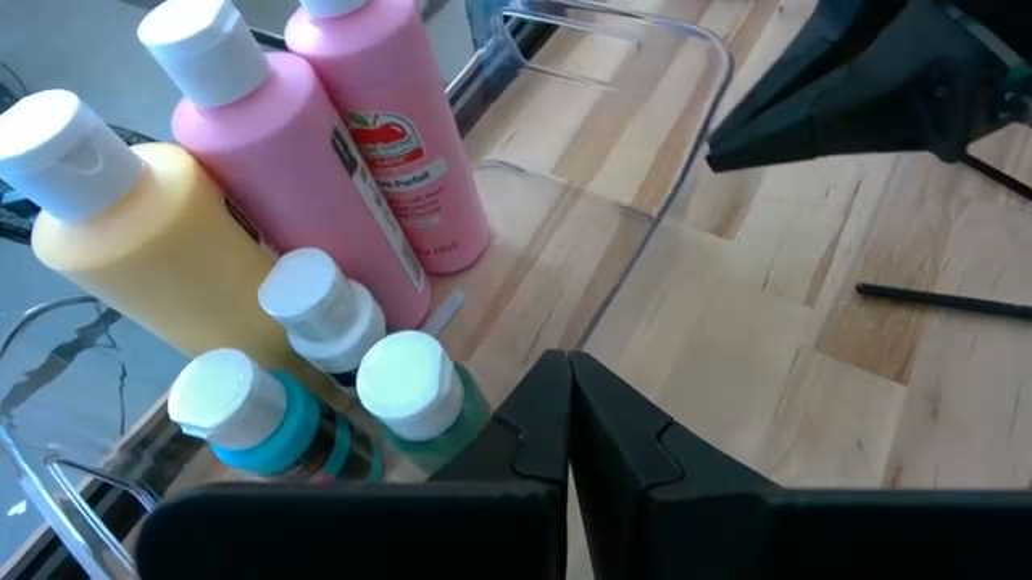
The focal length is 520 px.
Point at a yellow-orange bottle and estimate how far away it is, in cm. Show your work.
Location: (137, 234)
Edge pixels: (120, 310), (205, 173)
Size in the image = √((205 − 120)² + (310 − 173)²) = 161 px
Real size ≈ 4.9 cm
Distance = focal length × real size / size in the image = 520 × 4.9 / 161 = 15.8 cm
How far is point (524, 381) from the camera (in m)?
0.09
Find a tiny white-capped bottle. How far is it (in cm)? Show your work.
Location: (324, 306)
Edge pixels: (294, 348), (353, 280)
Size in the image = √((353 − 294)² + (348 − 280)²) = 90 px
Real size ≈ 3.2 cm
Distance = focal length × real size / size in the image = 520 × 3.2 / 90 = 18.5 cm
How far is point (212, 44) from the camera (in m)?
0.15
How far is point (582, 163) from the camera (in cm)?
32.4
